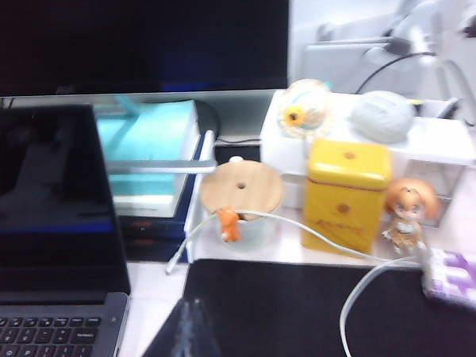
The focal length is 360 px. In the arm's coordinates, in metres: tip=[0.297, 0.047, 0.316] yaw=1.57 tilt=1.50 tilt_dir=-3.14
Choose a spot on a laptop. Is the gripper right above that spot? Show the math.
Laptop: at (43, 325)
Where the gripper would land: below the picture
Error right in the picture ≈ -0.205 m
Error up in the picture ≈ 0.154 m
Picture right, in the arm's axes = (cos(yaw), sin(yaw)) = (cos(1.57), sin(1.57)) = (0.001, 1.000)
Picture up, in the arm's axes = (-sin(yaw), cos(yaw)) = (-1.000, 0.001)
Move = error right · picture right + error up · picture up = -0.205 · (0.001, 1.000) + 0.154 · (-1.000, 0.001) = (-0.154, -0.205) m
Target = tip + move = (0.297, 0.047) + (-0.154, -0.205) = (0.143, -0.158) m
Length of the move = √((-0.154)² + (-0.205)²) = 0.256 m
Lined up (within 0.02 m)? 0.256 ≥ 0.02, so no
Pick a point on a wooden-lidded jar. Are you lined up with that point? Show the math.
Wooden-lidded jar: at (242, 187)
Where the gripper would land: below the picture
Error right in the picture ≈ 0.010 m
Error up in the picture ≈ 0.292 m
Picture right, in the arm's axes = (cos(yaw), sin(yaw)) = (cos(1.57), sin(1.57)) = (0.001, 1.000)
Picture up, in the arm's axes = (-sin(yaw), cos(yaw)) = (-1.000, 0.001)
Move = error right · picture right + error up · picture up = 0.010 · (0.001, 1.000) + 0.292 · (-1.000, 0.001) = (-0.292, 0.010) m
Target = tip + move = (0.297, 0.047) + (-0.292, 0.010) = (0.005, 0.057) m
Length of the move = √((-0.292)² + 0.010²) = 0.292 m
Lined up (within 0.02 m)? 0.292 ≥ 0.02, so no
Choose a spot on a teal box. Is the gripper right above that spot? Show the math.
Teal box: at (147, 147)
Where the gripper would land: below the picture
Error right in the picture ≈ -0.114 m
Error up in the picture ≈ 0.347 m
Picture right, in the arm's axes = (cos(yaw), sin(yaw)) = (cos(1.57), sin(1.57)) = (0.001, 1.000)
Picture up, in the arm's axes = (-sin(yaw), cos(yaw)) = (-1.000, 0.001)
Move = error right · picture right + error up · picture up = -0.114 · (0.001, 1.000) + 0.347 · (-1.000, 0.001) = (-0.347, -0.114) m
Target = tip + move = (0.297, 0.047) + (-0.347, -0.114) = (-0.050, -0.067) m
Length of the move = √((-0.347)² + (-0.114)²) = 0.365 m
Lined up (within 0.02 m)? 0.365 ≥ 0.02, so no
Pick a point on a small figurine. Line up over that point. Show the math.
Small figurine: at (409, 205)
Where the gripper would land: below the picture
Error right in the picture ≈ 0.194 m
Error up in the picture ≈ 0.248 m
Picture right, in the arm's axes = (cos(yaw), sin(yaw)) = (cos(1.57), sin(1.57)) = (0.001, 1.000)
Picture up, in the arm's axes = (-sin(yaw), cos(yaw)) = (-1.000, 0.001)
Move = error right · picture right + error up · picture up = 0.194 · (0.001, 1.000) + 0.248 · (-1.000, 0.001) = (-0.248, 0.194) m
Target = tip + move = (0.297, 0.047) + (-0.248, 0.194) = (0.049, 0.241) m
Length of the move = √((-0.248)² + 0.194²) = 0.315 m
Lined up before moving (within 0.02 m)? 0.315 ≥ 0.02, so no
